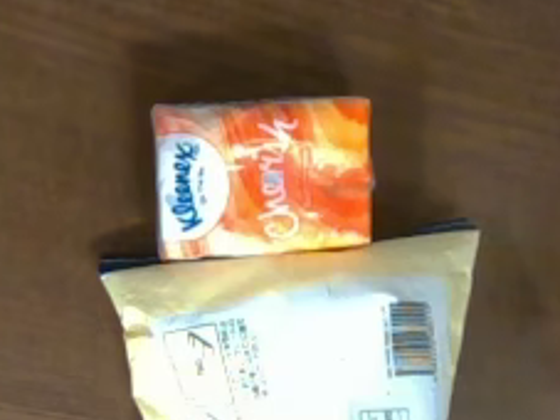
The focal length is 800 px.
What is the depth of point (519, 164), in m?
0.299
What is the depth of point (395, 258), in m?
0.277
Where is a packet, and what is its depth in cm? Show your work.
Pixel: (265, 166)
Edges: (159, 183), (371, 172)
Size in the image = sqrt((371 - 159)^2 + (183 - 172)^2) = 212 px
True size ≈ 7.2 cm
Distance from the camera = focal length * true size / size in the image = 800 * 7.2 / 212 = 27.2 cm
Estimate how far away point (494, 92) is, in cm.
29.5
